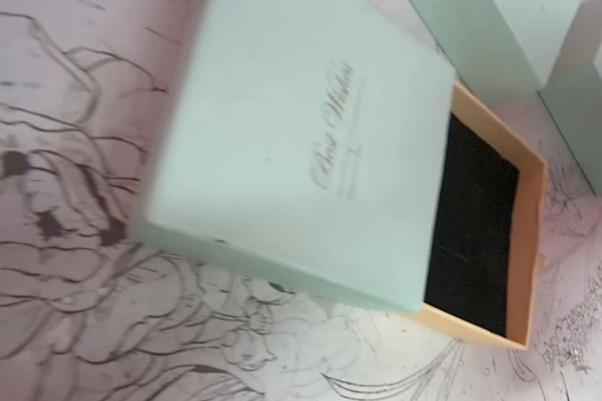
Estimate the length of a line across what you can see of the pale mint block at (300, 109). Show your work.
True size ≈ 9.2 cm
Edge pixels: (181, 71), (443, 155)
Size in pixels = √((443 − 181)² + (155 − 71)²) = 275 px
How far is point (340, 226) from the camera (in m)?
0.132
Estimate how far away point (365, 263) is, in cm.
13.6
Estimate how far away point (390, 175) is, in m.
0.145
